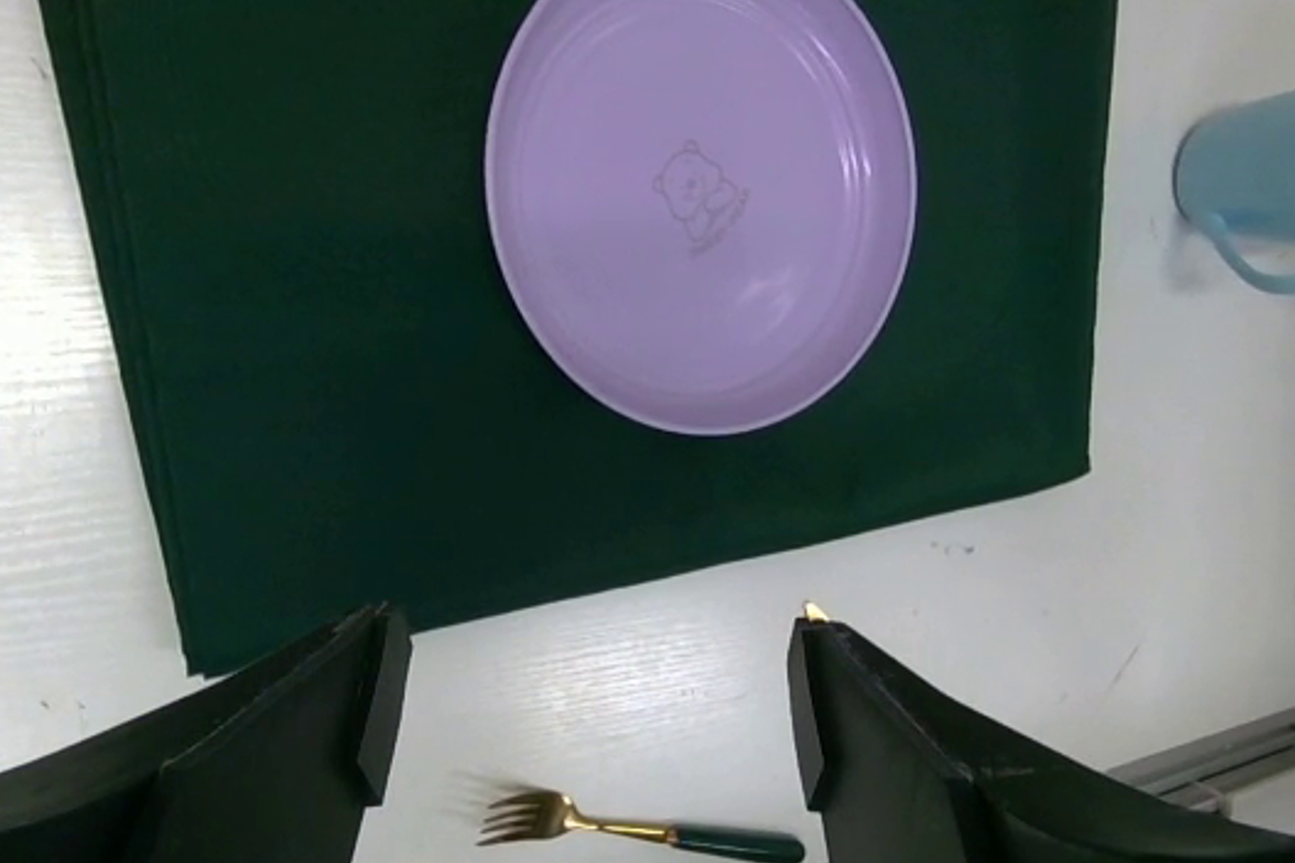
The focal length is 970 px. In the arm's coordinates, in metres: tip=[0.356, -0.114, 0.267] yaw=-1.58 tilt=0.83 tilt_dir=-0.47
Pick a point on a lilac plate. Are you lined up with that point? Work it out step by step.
Lilac plate: pixel (697, 163)
Spot straight below the gripper: (336, 478)
Gap right in the image ≈ 0.151 m
Gap up in the image ≈ 0.127 m
Image right, in the arm's axes = (cos(yaw), sin(yaw)) = (cos(-1.58), sin(-1.58)) = (-0.009, -1.000)
Image up, in the arm's axes = (-sin(yaw), cos(yaw)) = (1.000, -0.009)
Move = gap right × image right + gap up × image up = 0.151 × (-0.009, -1.000) + 0.127 × (1.000, -0.009) = (0.126, -0.152) m
Target = tip + move = (0.356, -0.114) + (0.126, -0.152) = (0.482, -0.266) m
Distance to move = √(0.126² + (-0.152)²) = 0.197 m
Lined up (within 0.02 m)? 0.197 ≥ 0.02, so no
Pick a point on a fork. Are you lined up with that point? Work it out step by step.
Fork: pixel (523, 815)
Spot straight below the gripper: (336, 478)
Gap right in the image ≈ 0.079 m
Gap up in the image ≈ -0.160 m
Image right, in the arm's axes = (cos(yaw), sin(yaw)) = (cos(-1.58), sin(-1.58)) = (-0.009, -1.000)
Image up, in the arm's axes = (-sin(yaw), cos(yaw)) = (1.000, -0.009)
Move = gap right × image right + gap up × image up = 0.079 × (-0.009, -1.000) + (-0.160) × (1.000, -0.009) = (-0.161, -0.078) m
Target = tip + move = (0.356, -0.114) + (-0.161, -0.078) = (0.195, -0.192) m
Distance to move = √((-0.161)² + (-0.078)²) = 0.179 m
Lined up (within 0.02 m)? 0.179 ≥ 0.02, so no
